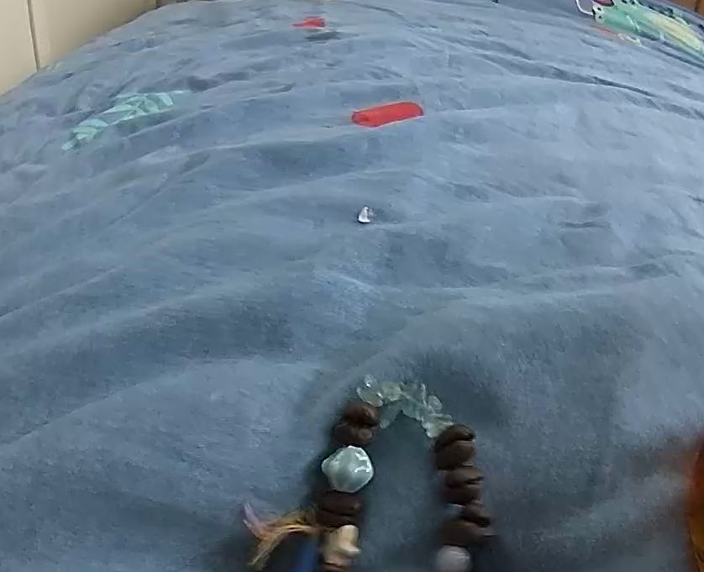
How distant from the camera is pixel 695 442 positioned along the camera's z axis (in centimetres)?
11.6

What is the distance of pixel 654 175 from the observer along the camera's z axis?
263mm

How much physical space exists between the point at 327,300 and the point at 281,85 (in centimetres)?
25.0

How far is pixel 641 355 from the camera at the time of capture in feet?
0.459

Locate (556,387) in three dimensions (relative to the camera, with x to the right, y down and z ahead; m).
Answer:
(0.055, 0.026, 0.131)

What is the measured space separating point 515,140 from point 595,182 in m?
0.055

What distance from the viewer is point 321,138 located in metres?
0.261

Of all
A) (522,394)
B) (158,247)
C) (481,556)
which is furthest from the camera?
(158,247)

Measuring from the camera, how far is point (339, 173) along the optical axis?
0.230 m

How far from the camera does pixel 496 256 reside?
0.588 feet

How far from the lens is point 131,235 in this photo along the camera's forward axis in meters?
0.192

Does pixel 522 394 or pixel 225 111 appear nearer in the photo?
pixel 522 394

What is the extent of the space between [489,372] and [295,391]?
52 millimetres

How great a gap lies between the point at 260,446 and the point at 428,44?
18.53 inches

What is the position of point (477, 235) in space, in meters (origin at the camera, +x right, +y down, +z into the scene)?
(0.046, -0.020, 0.189)

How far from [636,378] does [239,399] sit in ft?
0.367

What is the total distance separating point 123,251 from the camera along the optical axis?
0.601ft

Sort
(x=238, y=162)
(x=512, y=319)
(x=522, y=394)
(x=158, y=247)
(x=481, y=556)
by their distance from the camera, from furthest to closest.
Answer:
1. (x=238, y=162)
2. (x=158, y=247)
3. (x=512, y=319)
4. (x=522, y=394)
5. (x=481, y=556)

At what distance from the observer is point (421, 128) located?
27.7 centimetres

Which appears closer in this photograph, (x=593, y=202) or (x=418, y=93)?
(x=593, y=202)

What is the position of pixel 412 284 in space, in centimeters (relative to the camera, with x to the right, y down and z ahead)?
(1.9, -0.1, 16.4)

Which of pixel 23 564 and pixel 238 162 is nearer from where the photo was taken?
pixel 23 564

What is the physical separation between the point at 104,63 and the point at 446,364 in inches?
22.03
